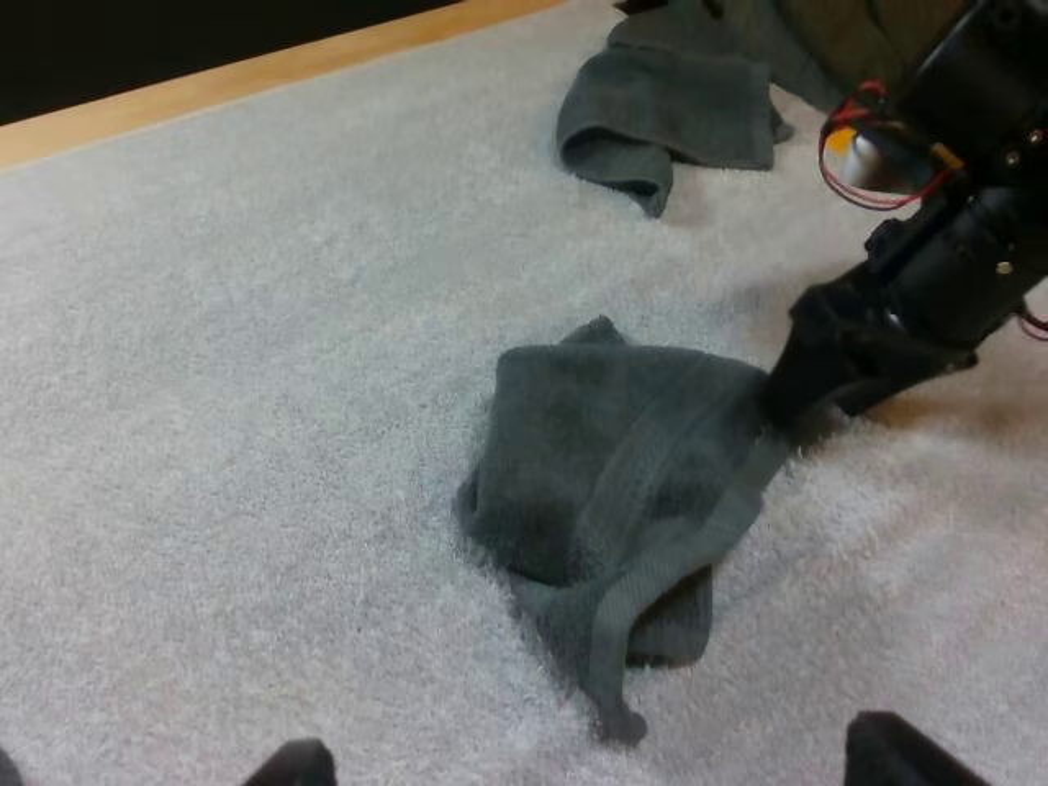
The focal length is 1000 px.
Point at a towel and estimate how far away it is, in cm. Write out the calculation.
Position in the image: (631, 457)
Edges: (479, 465), (711, 566)
Size in pixels = sqrt((711 - 479)**2 + (566 - 465)**2) = 253 px
Actual size ~ 10.9 cm
Depth = focal length * actual size / size in pixels = 1000 * 10.9 / 253 = 43.1 cm
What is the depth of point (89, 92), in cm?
59.0
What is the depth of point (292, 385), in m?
0.464
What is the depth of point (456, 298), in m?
0.510
